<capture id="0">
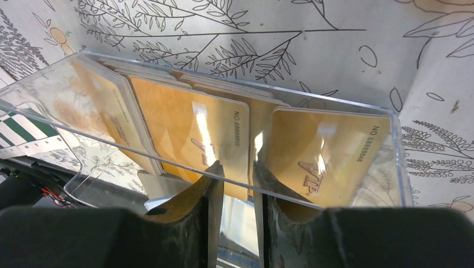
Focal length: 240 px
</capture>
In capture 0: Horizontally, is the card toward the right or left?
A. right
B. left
A
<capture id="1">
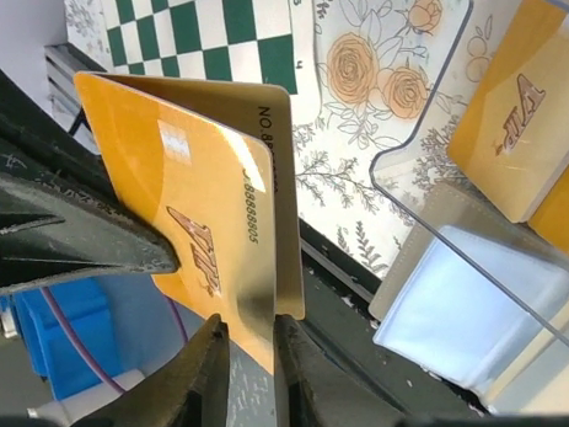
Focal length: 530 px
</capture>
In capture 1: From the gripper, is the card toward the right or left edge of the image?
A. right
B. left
A
